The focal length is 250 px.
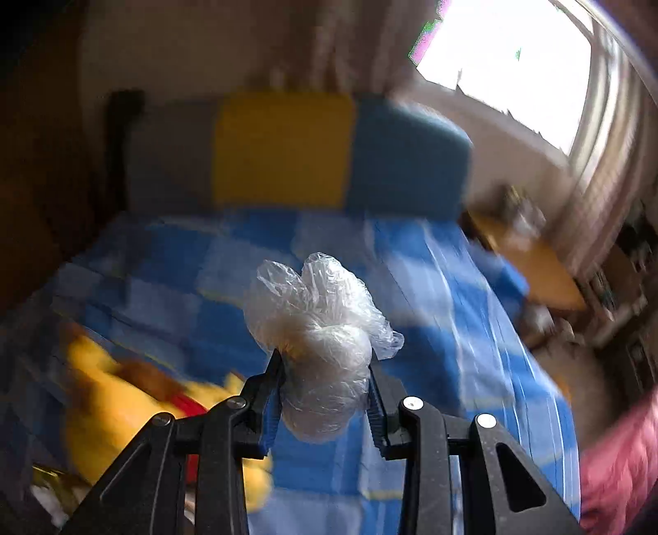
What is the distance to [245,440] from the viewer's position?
0.065 meters

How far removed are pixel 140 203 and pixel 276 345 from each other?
87.4cm

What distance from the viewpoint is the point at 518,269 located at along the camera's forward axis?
0.674m

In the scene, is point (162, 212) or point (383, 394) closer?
point (383, 394)

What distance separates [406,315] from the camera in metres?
0.450

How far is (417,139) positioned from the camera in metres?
0.581

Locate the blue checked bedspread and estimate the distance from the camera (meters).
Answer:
[432, 288], 0.492 meters

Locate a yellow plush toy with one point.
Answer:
(115, 395)

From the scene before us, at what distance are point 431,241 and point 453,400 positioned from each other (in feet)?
1.362

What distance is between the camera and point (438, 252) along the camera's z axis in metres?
0.599

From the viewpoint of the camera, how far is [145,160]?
0.590m

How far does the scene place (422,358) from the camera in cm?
41.4

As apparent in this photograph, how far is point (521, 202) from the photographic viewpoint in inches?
33.12

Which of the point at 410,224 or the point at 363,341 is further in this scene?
the point at 410,224

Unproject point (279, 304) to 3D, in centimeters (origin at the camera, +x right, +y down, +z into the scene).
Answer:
(-1.8, 0.7, 10.5)

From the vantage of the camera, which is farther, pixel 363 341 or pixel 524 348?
pixel 524 348

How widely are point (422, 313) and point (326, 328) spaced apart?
0.396 metres

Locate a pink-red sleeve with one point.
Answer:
[617,465]

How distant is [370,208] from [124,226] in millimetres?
707

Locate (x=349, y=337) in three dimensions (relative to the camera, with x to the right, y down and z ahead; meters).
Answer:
(0.010, 0.020, 0.098)

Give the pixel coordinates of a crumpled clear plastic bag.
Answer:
[321,329]
